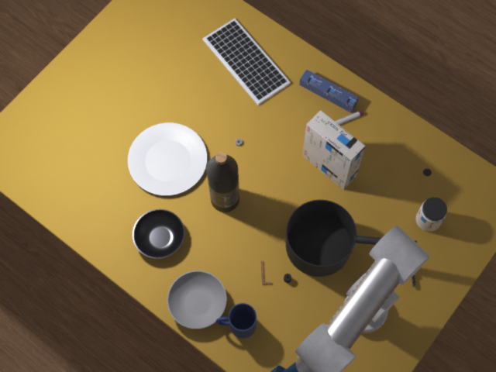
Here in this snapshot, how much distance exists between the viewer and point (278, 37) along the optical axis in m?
2.702

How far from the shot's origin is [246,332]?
7.453 feet

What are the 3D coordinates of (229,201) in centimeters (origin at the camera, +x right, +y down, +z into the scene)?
(-5.5, 4.4, 239.6)

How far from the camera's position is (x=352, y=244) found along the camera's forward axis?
2.389m

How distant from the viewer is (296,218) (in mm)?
2422

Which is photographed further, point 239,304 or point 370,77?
point 370,77

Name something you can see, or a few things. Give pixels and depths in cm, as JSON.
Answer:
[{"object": "keyboard", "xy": [246, 61], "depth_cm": 265.0}, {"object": "box", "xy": [328, 91], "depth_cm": 258.1}]

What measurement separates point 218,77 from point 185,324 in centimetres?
81.2

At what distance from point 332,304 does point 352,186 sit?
14.61 inches

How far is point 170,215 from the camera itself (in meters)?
2.445

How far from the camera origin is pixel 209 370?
3146mm

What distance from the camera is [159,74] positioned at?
2.656 m

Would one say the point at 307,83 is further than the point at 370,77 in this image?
No

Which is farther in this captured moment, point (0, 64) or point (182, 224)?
point (0, 64)

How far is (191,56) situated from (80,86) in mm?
370

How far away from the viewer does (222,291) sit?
2356 millimetres

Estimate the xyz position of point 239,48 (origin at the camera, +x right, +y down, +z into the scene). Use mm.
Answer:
(-26, -445, 2669)

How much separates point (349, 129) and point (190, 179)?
520 mm
